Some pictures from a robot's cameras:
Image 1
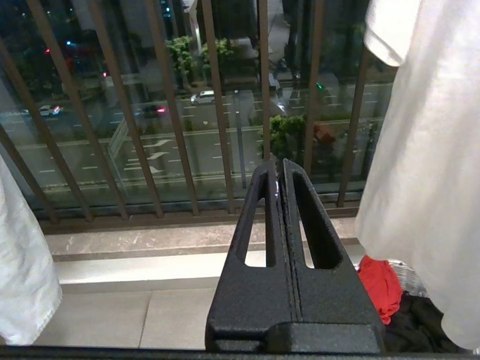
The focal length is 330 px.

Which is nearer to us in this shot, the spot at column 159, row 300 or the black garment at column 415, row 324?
Measured from the camera, the closer of the spot at column 159, row 300 and the black garment at column 415, row 324 is the black garment at column 415, row 324.
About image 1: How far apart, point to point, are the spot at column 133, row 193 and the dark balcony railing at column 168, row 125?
The straight-line distance between the spot at column 133, row 193 and the dark balcony railing at column 168, row 125 is 32.4 cm.
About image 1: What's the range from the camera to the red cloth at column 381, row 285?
The distance between the camera and the red cloth at column 381, row 285 comes out to 85.5 cm.
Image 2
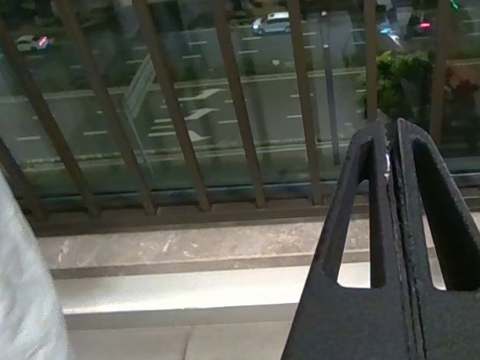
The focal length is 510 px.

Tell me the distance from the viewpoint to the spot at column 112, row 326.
The image puts the spot at column 112, row 326 at a depth of 142.8 cm.
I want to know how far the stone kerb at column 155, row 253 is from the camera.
The depth of the stone kerb at column 155, row 253 is 123.7 cm.
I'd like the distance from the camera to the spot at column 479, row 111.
The camera depth at the spot at column 479, row 111 is 98.1 cm.
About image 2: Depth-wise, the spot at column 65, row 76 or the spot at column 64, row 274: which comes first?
Of the spot at column 64, row 274 and the spot at column 65, row 76, the one nearer the lens is the spot at column 65, row 76.
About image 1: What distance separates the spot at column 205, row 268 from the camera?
The distance between the lens and the spot at column 205, row 268 is 122.8 cm.
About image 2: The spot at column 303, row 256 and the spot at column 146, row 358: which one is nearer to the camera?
For the spot at column 303, row 256 versus the spot at column 146, row 358, closer to the camera is the spot at column 303, row 256.
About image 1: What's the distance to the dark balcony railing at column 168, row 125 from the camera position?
The depth of the dark balcony railing at column 168, row 125 is 99.0 cm.
